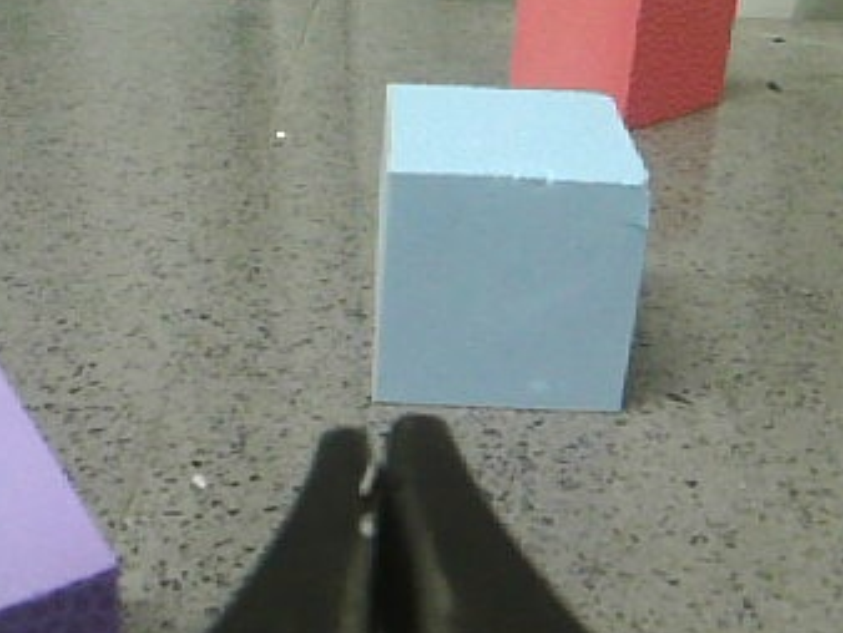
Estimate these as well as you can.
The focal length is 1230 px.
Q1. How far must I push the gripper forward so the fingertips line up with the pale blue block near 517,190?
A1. 155 mm

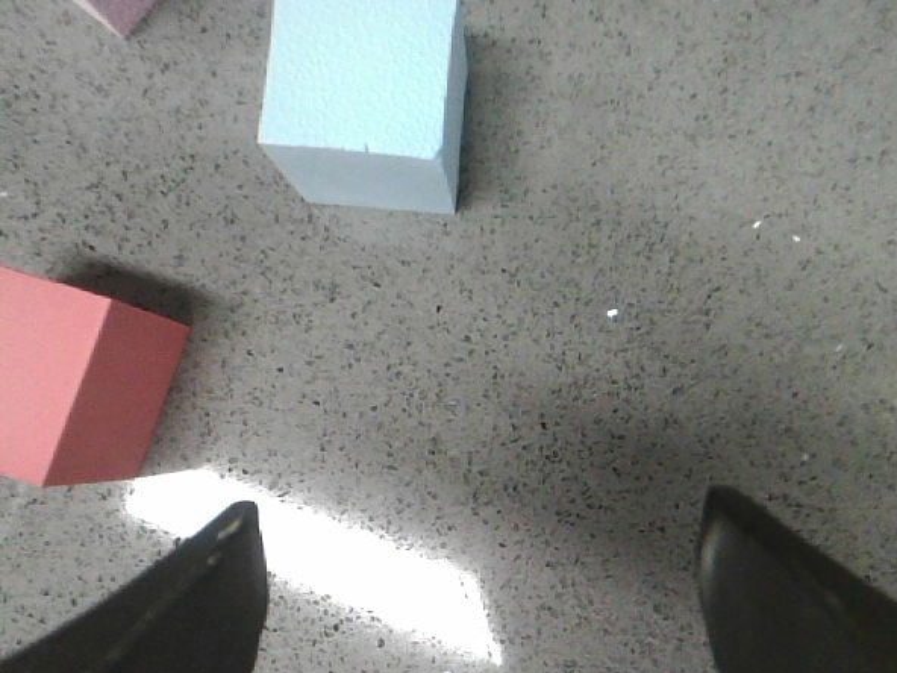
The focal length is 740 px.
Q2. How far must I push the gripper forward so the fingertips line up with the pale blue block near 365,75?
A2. 152 mm

